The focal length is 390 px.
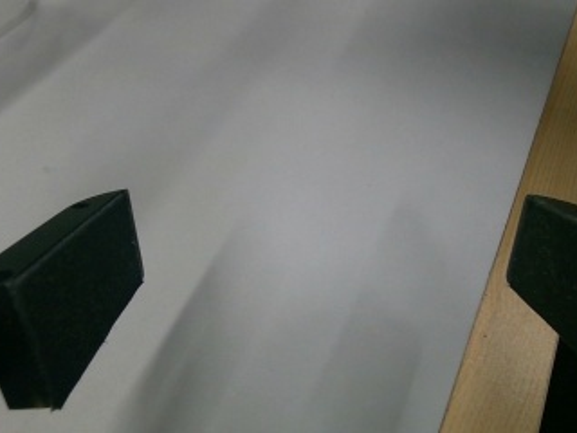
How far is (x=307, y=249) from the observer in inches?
5.24

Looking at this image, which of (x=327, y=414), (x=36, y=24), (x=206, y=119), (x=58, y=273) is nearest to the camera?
(x=58, y=273)

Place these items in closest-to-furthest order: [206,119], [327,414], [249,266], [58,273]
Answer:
1. [58,273]
2. [327,414]
3. [249,266]
4. [206,119]

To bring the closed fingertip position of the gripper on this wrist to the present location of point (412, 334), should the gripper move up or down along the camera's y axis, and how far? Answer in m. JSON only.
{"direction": "down", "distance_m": 0.034}

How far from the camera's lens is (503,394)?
111mm

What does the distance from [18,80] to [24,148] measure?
0.04 metres

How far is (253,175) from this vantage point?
0.15 meters

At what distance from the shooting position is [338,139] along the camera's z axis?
157 millimetres

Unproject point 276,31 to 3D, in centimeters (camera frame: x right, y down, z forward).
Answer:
(-0.6, -9.0, 19.0)

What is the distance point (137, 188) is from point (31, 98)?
2.73 inches

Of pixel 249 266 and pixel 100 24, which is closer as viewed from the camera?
pixel 249 266

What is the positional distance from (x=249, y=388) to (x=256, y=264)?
38 mm

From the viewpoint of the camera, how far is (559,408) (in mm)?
114

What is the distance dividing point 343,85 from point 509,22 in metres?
0.10

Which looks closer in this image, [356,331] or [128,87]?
[356,331]

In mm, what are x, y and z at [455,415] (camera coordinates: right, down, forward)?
(47, 56, 108)

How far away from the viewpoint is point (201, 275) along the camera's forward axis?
5.04 inches

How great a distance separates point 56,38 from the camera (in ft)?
0.60

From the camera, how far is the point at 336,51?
18.3cm

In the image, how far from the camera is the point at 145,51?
0.18 meters

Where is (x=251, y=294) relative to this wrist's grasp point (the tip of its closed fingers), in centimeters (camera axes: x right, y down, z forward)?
(-2.4, 2.3, 1.4)

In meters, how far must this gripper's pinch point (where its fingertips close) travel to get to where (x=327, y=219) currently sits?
0.03

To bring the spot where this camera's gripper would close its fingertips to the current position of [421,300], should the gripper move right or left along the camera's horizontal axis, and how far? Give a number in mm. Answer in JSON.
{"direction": "right", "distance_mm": 30}

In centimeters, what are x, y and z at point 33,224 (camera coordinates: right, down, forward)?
(-8.8, 0.3, 13.7)

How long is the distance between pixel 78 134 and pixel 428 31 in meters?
0.17

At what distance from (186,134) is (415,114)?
95 mm
